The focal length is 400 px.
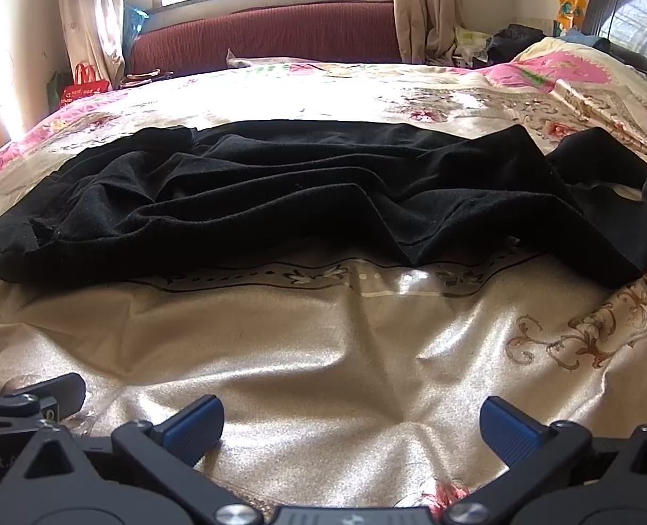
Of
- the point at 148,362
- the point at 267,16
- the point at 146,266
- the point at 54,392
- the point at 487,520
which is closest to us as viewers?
the point at 487,520

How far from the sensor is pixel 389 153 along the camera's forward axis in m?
0.384

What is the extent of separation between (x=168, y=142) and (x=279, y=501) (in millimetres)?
425

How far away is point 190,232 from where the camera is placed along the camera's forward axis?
235 mm

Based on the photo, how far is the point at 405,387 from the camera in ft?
0.614

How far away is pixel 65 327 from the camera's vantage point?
0.737ft

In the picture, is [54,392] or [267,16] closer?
[54,392]

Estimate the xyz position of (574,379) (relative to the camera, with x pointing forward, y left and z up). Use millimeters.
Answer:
(174, -134, -60)

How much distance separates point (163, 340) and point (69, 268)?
0.329 feet

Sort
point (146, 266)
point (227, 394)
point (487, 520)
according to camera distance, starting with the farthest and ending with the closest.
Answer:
1. point (146, 266)
2. point (227, 394)
3. point (487, 520)

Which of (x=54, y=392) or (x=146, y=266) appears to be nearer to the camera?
(x=54, y=392)

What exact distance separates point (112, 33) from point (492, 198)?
249.1 cm

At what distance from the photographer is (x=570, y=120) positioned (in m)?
0.626

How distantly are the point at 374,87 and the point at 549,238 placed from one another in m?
0.658

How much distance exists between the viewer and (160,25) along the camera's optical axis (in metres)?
1.981

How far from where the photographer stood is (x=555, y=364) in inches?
7.21

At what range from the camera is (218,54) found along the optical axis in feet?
6.455

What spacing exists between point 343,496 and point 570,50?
1226 mm

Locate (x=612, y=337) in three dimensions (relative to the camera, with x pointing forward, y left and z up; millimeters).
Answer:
(193, -178, -41)

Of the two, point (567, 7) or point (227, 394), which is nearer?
point (227, 394)

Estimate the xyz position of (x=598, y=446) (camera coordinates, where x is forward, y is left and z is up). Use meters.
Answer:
(0.068, -0.063, -0.041)

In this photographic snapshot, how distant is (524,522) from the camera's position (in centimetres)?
4.5

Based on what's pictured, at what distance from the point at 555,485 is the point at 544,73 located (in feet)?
3.361
